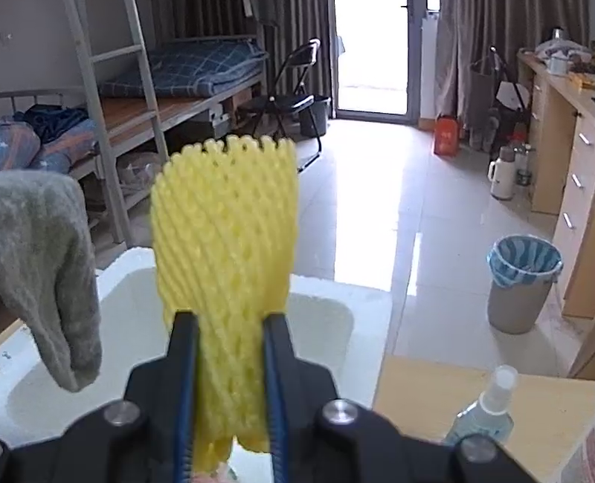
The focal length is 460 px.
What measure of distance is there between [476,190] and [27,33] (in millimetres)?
2835

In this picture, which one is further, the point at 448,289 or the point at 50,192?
the point at 448,289

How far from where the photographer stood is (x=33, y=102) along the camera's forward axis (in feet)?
6.573

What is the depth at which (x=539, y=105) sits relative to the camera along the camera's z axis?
82.70 inches

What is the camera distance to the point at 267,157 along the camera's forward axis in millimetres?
153

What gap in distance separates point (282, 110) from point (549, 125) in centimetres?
152.7

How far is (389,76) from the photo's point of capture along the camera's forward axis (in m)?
3.418

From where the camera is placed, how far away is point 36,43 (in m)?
2.280

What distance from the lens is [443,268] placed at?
6.051 ft

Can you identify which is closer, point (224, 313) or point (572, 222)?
point (224, 313)

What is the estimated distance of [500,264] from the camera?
138.0 centimetres

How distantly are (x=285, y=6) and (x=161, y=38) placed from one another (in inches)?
44.03

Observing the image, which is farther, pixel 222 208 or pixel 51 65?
pixel 51 65

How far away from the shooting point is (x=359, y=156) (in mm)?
2919

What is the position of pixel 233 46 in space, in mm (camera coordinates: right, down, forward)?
(-451, -1451, 3157)

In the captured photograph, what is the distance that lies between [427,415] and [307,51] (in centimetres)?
244.8

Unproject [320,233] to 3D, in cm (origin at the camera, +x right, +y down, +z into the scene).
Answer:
(10.4, -3.5, 209.0)
